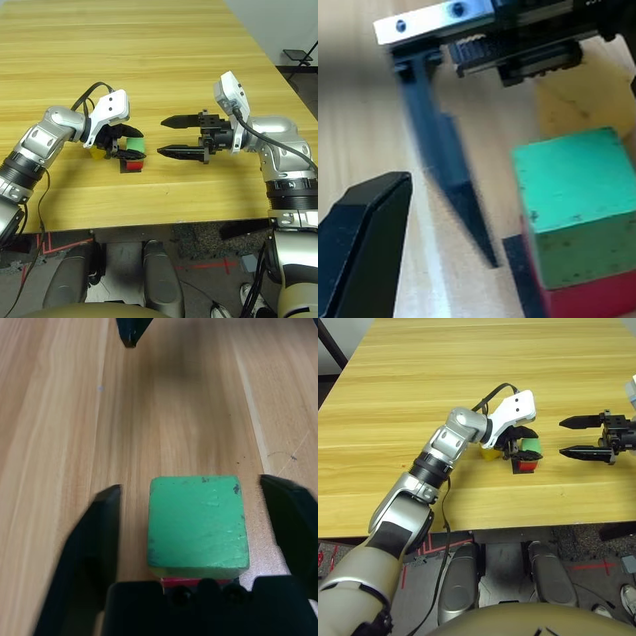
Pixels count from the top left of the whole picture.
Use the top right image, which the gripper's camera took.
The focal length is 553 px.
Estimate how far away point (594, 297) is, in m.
0.219
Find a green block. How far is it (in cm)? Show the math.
Position in the image: (578, 195)
Edges: (566, 135), (601, 276)
Size in the image = √((601 − 566)² + (276 − 135)²) = 145 px
Real size ≈ 5.5 cm
Depth = focal length × real size ÷ size in the image = 553 × 5.5 ÷ 145 = 21.0 cm
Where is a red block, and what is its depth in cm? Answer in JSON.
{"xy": [593, 297], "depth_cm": 21.9}
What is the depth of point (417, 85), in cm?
20.3
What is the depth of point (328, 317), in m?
0.080
